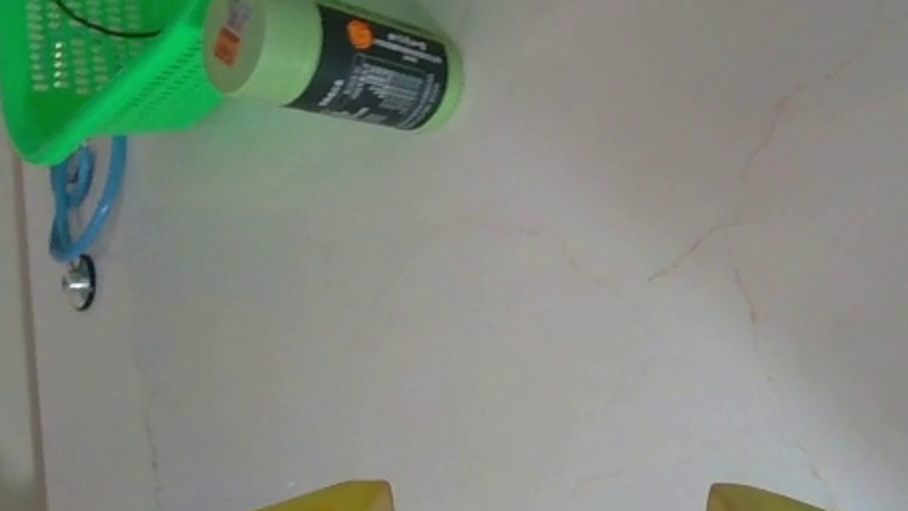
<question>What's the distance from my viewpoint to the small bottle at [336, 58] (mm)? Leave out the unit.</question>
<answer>317</answer>
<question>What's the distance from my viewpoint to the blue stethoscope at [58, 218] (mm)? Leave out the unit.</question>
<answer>637</answer>
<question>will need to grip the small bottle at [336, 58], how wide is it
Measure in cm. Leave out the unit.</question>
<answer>4.4</answer>
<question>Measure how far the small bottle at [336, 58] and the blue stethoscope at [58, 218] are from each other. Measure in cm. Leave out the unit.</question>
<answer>44.9</answer>
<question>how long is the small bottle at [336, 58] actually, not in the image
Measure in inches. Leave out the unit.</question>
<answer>4.4</answer>
